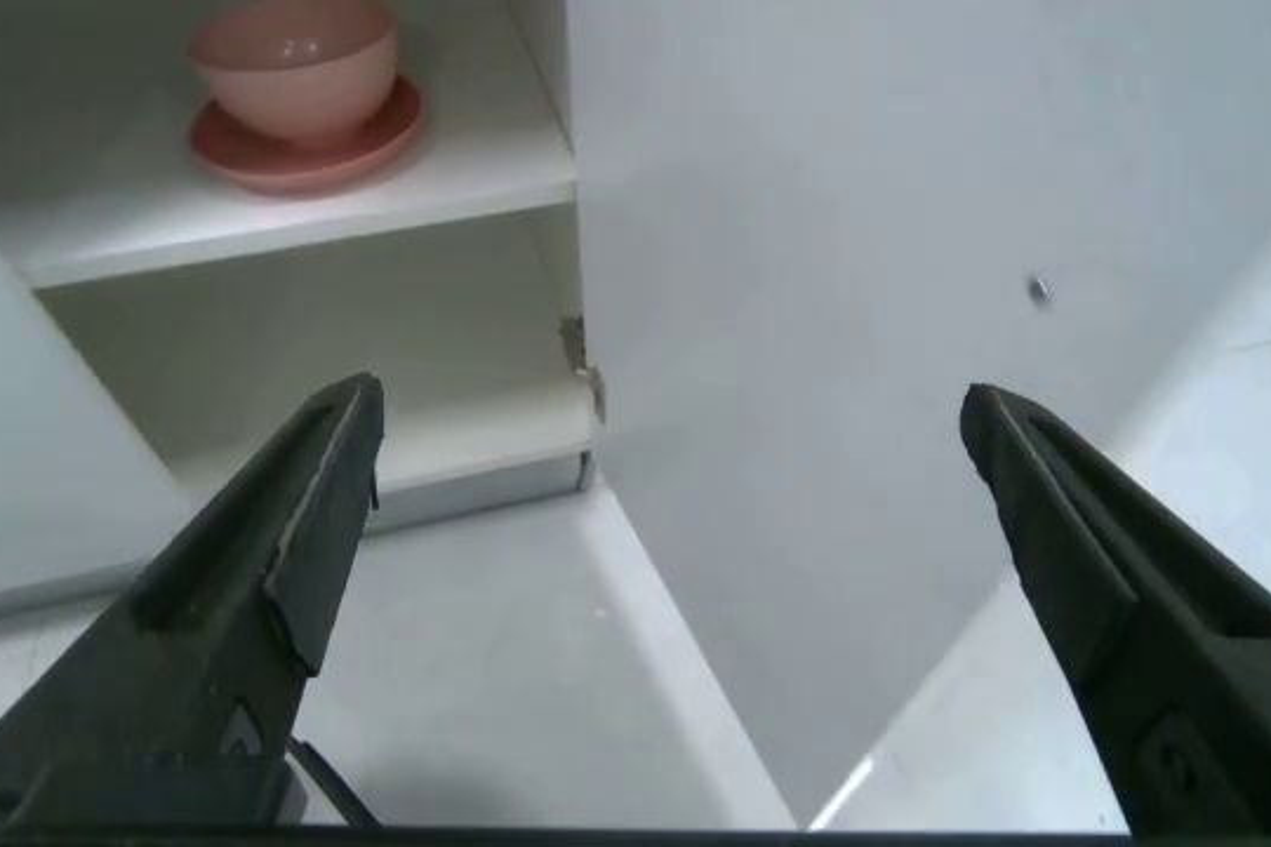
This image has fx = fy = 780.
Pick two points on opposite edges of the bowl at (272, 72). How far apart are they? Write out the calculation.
Actual size ≈ 12.3 cm
Edge pixels: (198, 72), (394, 72)
Apparent size = 394 - 198 = 196 px
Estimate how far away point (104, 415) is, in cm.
55.7
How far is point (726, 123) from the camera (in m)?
0.34
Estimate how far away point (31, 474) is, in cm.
57.7
